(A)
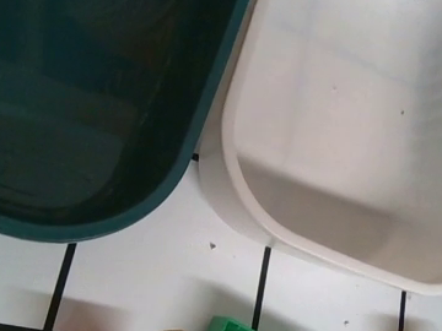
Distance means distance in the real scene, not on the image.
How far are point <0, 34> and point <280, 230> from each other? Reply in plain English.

A straight line from point <0, 34> to point <280, 230> would be 15.8cm long.

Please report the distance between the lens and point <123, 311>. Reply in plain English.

By my estimate, point <123, 311> is 23.2cm from the camera.

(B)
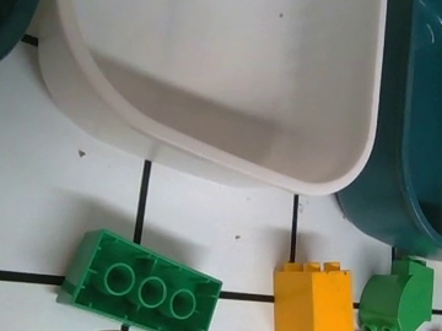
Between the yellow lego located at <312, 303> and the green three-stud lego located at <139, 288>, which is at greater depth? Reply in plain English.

For the yellow lego located at <312, 303> versus the green three-stud lego located at <139, 288>, the deeper object is the yellow lego.

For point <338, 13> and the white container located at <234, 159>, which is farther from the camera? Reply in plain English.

Comparing point <338, 13> with the white container located at <234, 159>, the object at greater depth is point <338, 13>.

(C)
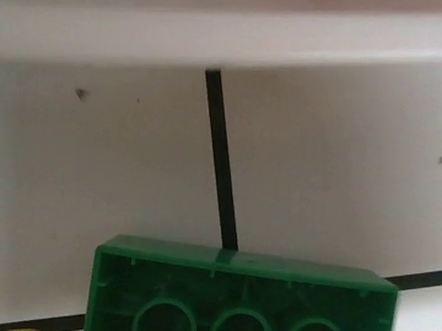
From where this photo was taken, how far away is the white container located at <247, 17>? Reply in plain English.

The depth of the white container located at <247, 17> is 5.8cm.

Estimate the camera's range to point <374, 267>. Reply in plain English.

In camera coordinates, point <374, 267> has a depth of 12.2cm.

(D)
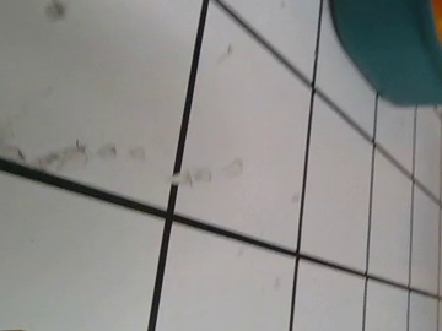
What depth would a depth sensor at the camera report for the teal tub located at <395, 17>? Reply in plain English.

The teal tub located at <395, 17> lies at roughly 28.2cm from the camera.

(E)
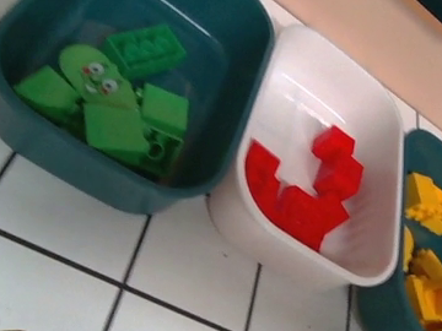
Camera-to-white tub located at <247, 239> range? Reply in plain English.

In camera coordinates, the white tub located at <247, 239> has a depth of 36.6cm.

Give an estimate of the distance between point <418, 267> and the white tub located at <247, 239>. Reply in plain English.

The distance from point <418, 267> to the white tub located at <247, 239> is 22.3cm.

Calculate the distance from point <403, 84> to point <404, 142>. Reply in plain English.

From point <403, 84> to point <404, 142> it is 17.0cm.

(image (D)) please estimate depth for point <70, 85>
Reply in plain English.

Point <70, 85> appears at a camera distance of 15.9cm.

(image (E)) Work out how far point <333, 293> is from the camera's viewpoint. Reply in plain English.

Along the camera's viewing axis, point <333, 293> is 42.2cm out.

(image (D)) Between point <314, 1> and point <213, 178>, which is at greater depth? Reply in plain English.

Seen from the camera, of point <314, 1> and point <213, 178> the further one is point <314, 1>.

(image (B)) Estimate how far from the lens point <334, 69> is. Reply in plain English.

Point <334, 69> has a depth from the camera of 27.3cm.

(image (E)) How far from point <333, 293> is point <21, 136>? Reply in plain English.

Measured in 3D, the distance from point <21, 136> to point <333, 293> is 28.2cm.

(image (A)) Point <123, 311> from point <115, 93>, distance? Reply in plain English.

Straight-line distance, point <123, 311> to point <115, 93>: 10.7cm.

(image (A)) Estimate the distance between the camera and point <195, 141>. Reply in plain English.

From where the picture was taken, point <195, 141> is about 19.1cm away.

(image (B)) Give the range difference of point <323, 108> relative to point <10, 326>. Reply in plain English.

Taking point <10, 326> as the reference, point <323, 108> is farther away by 7.3cm.

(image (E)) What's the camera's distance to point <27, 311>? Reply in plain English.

The distance between the lens and point <27, 311> is 29.1cm.

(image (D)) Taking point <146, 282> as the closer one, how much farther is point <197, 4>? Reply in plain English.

Relative to point <146, 282>, point <197, 4> is further back by 3.2cm.

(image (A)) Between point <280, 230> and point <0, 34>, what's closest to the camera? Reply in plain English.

Between point <280, 230> and point <0, 34>, the one more in the foreground is point <280, 230>.

